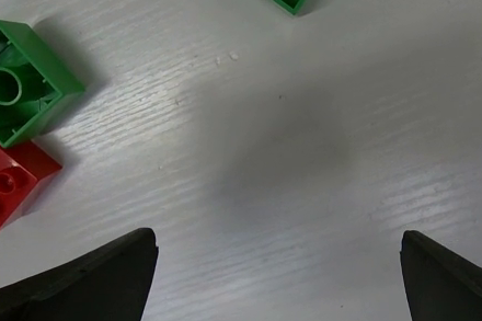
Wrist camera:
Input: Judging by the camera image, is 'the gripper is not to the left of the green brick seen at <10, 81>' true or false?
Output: true
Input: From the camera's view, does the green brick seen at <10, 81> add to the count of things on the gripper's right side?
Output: no
